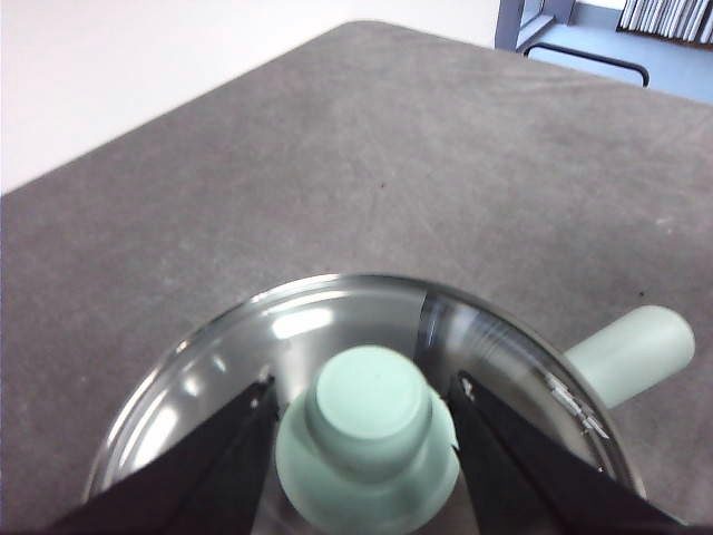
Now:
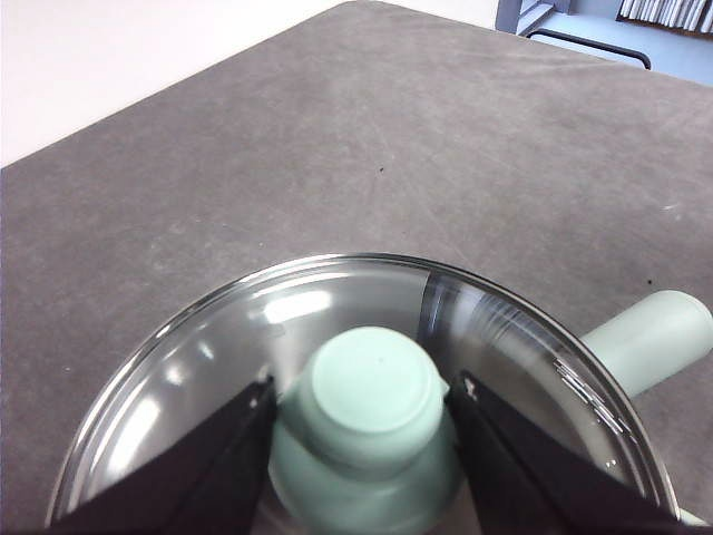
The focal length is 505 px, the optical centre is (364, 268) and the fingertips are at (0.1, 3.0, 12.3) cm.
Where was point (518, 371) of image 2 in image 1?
[510, 383]
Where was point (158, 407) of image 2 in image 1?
[176, 416]
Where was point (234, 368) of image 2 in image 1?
[243, 377]
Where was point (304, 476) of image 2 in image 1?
[311, 478]
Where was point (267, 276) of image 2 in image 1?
[276, 297]
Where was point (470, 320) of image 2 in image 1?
[465, 336]
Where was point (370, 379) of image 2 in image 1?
[368, 393]
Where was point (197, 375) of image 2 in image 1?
[211, 385]
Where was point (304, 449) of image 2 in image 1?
[310, 454]
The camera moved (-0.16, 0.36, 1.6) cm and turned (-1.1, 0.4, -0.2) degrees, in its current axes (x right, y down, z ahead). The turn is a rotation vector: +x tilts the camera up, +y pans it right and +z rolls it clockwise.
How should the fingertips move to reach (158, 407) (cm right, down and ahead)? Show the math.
Same point in image 1: (176, 416)
Lens distortion: small, but the parallax is too slight for a reliable depth
Estimated depth: about 15.3 cm
Right of the camera = (x - centre x) * depth / focal length = (158 - 364) * 15.3 / 505 = -6.2 cm
Down from the camera = (y - centre y) * depth / focal length = (407 - 268) * 15.3 / 505 = 4.2 cm
Offset = (right, down, depth) - fingertips = (-6.2, 4.2, 15.3) - (0.1, 3.0, 12.3) = (-6.3, 1.2, 3.0) cm
If I closed now, would that point be between the fingertips? no
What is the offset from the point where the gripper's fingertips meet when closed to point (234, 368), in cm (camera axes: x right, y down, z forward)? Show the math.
Same point in image 1: (243, 377)
Lens distortion: small
Corrected for the turn = (243, 377) rotated by (1.1, -0.4, 0.2) degrees = (239, 367)
Shift in x = 239 - 234 = 5 px, too small to triangulate
Estimated depth: about 16.9 cm
Right of the camera = (x - centre x) * depth / focal length = (234 - 364) * 16.9 / 505 = -4.4 cm
Down from the camera = (y - centre y) * depth / focal length = (368 - 268) * 16.9 / 505 = 3.3 cm
Offset = (right, down, depth) - fingertips = (-4.4, 3.3, 16.9) - (0.1, 3.0, 12.3) = (-4.5, 0.3, 4.6) cm
If I closed now, would that point be between the fingertips? no
